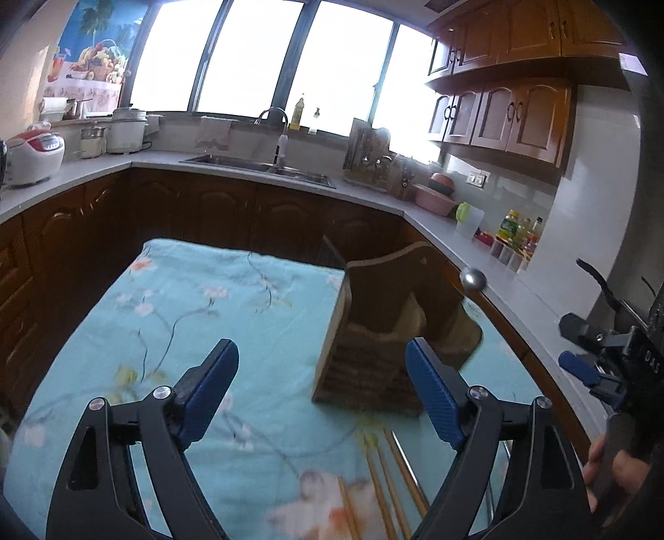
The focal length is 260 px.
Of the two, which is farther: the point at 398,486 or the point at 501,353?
the point at 501,353

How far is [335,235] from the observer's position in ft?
4.059

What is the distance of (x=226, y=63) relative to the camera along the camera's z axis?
130.6 cm

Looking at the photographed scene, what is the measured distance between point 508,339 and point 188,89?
7.402ft

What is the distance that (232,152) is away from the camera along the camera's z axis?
58.13 inches

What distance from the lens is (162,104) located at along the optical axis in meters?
1.358

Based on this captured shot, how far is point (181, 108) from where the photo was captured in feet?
4.615

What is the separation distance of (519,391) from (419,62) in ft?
7.032

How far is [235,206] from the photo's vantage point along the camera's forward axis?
1130mm

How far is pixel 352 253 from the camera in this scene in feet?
4.212

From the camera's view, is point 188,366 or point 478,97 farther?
point 478,97

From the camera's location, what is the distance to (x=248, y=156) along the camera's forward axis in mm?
1501

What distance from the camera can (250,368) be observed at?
27.8cm

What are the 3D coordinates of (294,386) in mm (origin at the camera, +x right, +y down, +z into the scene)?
(-28, 129, 272)

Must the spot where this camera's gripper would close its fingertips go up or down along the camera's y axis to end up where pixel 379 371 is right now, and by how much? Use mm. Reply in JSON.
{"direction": "down", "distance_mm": 60}

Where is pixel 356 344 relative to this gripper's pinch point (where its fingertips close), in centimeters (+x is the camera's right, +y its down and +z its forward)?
(3.2, 2.7, 8.4)

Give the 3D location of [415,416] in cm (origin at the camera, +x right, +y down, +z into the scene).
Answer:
(11.7, 17.6, 26.3)

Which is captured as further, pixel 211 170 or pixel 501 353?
pixel 211 170

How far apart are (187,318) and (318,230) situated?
0.961m

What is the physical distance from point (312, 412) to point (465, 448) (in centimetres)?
22.8

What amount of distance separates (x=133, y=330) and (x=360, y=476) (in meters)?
0.311

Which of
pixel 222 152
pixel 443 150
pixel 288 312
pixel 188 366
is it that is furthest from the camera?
pixel 443 150

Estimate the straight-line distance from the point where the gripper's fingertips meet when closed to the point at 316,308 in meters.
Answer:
0.283

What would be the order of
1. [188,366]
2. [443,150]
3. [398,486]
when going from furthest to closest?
[443,150] > [188,366] > [398,486]

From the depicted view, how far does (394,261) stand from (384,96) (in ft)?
6.054

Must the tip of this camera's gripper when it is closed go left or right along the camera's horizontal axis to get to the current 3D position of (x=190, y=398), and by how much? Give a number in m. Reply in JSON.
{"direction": "left", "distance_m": 0.042}

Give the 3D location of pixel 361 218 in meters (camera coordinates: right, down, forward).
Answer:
(0.200, -0.262, 1.205)
